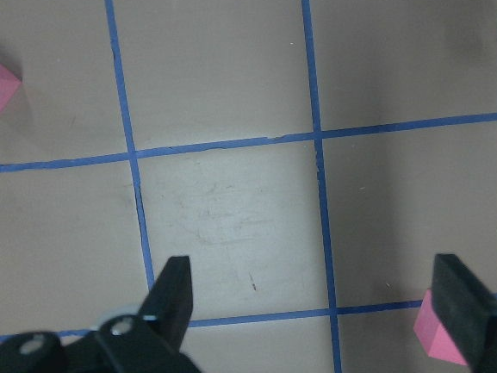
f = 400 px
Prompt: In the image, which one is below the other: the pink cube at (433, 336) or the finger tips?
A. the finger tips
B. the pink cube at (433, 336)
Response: B

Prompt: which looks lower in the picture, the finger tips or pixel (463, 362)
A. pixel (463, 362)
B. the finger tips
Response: A

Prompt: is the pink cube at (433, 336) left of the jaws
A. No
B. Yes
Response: A

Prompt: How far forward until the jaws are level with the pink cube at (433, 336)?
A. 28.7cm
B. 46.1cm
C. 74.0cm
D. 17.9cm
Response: A

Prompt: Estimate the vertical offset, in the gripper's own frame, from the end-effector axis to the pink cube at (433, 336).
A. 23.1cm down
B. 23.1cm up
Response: A

